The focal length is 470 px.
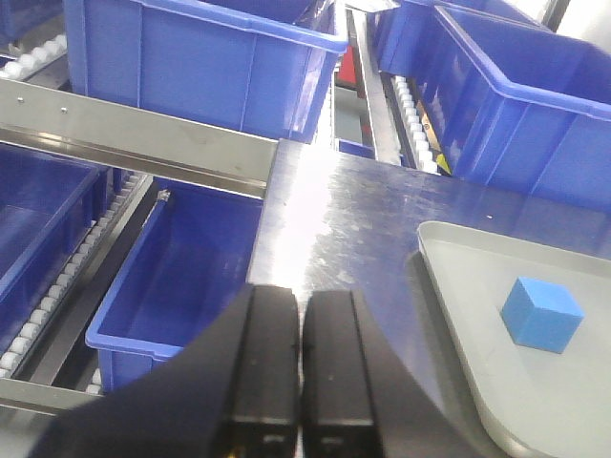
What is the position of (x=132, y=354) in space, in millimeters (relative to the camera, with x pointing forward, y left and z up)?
(747, 256, -227)

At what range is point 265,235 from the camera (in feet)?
1.267

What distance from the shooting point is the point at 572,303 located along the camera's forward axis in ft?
1.047

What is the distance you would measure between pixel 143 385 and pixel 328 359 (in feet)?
0.108

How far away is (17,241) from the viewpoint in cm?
104.0

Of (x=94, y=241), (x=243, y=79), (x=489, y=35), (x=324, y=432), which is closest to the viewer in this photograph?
(x=324, y=432)

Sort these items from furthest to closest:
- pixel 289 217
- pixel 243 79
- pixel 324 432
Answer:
pixel 243 79 > pixel 289 217 > pixel 324 432

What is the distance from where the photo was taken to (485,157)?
0.613 metres

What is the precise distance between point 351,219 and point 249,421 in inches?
14.86

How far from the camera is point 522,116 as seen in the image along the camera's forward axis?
573mm

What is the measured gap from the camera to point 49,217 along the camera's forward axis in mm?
1130

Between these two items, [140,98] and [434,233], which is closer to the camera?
[434,233]

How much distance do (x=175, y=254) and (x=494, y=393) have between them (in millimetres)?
933

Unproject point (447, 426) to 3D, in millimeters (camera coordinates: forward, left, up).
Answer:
(70, -22, -32)

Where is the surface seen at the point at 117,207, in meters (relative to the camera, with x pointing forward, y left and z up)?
(1.208, 0.452, 0.007)

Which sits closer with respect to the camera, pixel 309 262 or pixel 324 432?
pixel 324 432

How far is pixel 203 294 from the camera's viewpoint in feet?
3.394

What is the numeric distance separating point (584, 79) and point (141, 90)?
81.3 centimetres

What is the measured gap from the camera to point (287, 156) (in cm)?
54.6

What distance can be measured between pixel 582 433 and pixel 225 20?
1.564 ft

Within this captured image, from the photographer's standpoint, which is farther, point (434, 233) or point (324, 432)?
point (434, 233)

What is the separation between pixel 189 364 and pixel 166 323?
0.918m

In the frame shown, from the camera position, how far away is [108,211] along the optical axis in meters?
1.196
